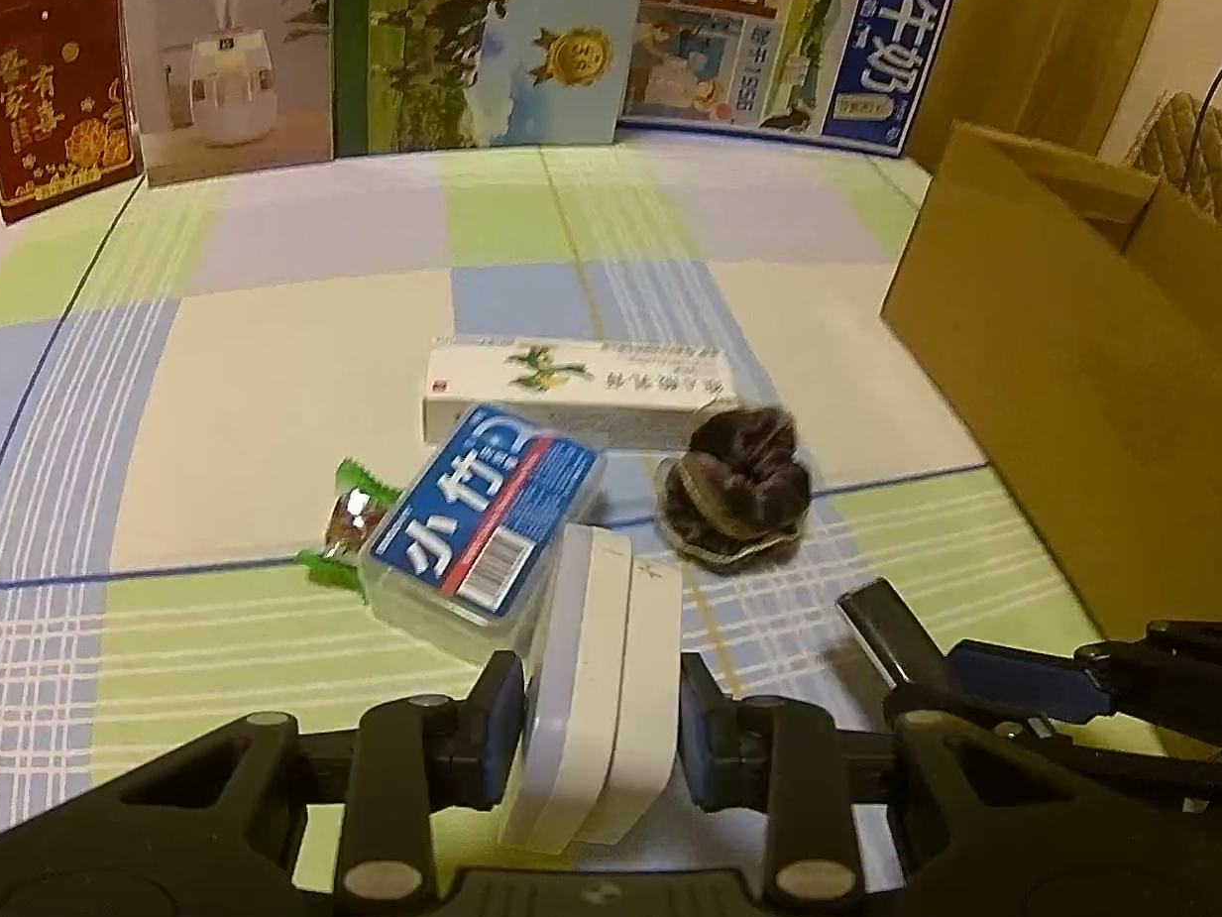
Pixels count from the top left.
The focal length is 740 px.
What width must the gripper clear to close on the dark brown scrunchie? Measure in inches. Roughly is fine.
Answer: 2 in
